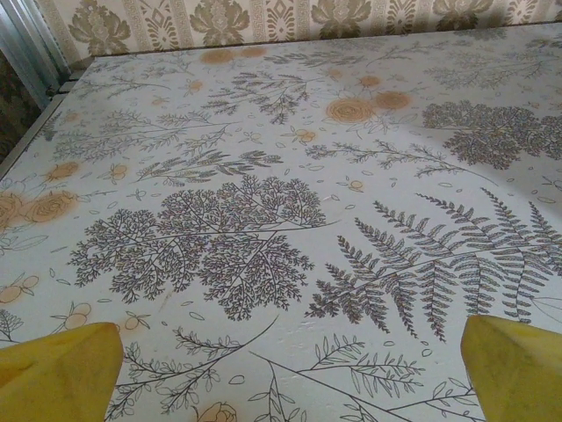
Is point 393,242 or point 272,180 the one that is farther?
point 272,180

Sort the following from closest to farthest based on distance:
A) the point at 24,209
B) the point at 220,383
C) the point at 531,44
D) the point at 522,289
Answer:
the point at 220,383 → the point at 522,289 → the point at 24,209 → the point at 531,44

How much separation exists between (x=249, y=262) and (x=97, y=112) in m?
0.23

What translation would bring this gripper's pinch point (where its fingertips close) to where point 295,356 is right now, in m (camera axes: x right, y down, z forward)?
(0.004, 0.033, 0.065)

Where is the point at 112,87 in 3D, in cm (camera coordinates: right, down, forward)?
(-17.7, -12.8, 35.1)

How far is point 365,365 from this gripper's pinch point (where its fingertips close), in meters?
0.08

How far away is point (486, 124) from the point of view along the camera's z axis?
0.891 feet

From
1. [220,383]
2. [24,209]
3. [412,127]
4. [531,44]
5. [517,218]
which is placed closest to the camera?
[220,383]

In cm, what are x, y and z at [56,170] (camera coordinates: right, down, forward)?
(-17.7, -3.2, 26.4)

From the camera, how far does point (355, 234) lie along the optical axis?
0.672 ft

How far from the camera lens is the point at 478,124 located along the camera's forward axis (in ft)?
0.89

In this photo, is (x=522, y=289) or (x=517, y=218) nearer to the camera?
(x=522, y=289)

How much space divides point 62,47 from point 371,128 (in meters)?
0.39

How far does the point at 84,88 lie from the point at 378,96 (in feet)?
0.98

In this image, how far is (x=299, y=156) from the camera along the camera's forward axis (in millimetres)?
257

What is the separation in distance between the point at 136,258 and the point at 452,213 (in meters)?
0.19

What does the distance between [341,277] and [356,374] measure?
5.0cm

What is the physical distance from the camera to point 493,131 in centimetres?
26.5

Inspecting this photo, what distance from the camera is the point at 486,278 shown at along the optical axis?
0.591 ft

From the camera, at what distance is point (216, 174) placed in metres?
0.25

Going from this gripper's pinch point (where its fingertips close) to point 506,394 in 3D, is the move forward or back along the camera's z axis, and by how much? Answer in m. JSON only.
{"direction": "back", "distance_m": 0.017}

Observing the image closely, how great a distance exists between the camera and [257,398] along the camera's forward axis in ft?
0.48

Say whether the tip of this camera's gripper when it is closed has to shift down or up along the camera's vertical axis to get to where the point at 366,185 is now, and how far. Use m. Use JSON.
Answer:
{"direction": "up", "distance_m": 0.052}

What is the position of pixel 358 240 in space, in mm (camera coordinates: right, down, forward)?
(44, 17, 202)

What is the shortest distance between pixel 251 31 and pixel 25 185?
0.965ft

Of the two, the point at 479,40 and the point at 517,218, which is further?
the point at 479,40

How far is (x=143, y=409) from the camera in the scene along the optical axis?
147 mm
